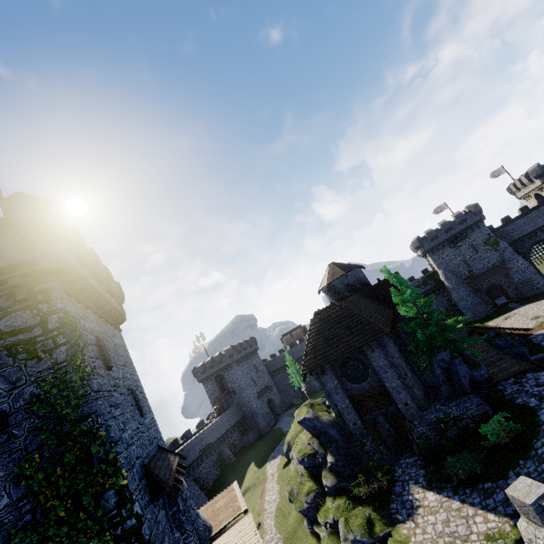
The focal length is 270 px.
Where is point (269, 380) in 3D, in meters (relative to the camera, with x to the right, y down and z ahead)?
(-0.48, 24.47, 61.41)

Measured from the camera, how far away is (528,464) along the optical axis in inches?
476

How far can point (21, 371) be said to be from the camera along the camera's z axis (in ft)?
30.1

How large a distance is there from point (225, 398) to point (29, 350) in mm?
49498

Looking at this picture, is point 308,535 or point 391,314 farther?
point 391,314

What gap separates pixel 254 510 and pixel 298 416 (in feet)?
50.4

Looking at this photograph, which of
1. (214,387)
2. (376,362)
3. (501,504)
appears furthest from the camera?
(214,387)

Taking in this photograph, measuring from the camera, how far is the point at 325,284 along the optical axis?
32.7 metres

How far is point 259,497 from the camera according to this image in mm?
29578

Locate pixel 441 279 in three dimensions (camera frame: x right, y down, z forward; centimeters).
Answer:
(3102, 132, 4975)

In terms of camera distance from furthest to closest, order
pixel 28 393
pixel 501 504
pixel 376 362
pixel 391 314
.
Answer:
pixel 391 314 → pixel 376 362 → pixel 501 504 → pixel 28 393

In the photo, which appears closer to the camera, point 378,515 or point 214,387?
point 378,515

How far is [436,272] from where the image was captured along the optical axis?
51.7m

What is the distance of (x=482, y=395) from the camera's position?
53.3ft

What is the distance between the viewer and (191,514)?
15.0 metres

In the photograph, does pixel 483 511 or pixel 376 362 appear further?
pixel 376 362

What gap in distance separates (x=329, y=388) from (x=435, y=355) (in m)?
7.45

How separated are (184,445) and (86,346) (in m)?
39.2

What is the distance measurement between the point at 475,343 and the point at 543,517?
717 inches

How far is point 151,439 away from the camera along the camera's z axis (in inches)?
563

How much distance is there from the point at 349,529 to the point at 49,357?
1707 centimetres

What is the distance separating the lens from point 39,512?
26.3 ft

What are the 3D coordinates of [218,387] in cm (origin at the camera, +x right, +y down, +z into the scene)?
(-1128, 2407, 5684)
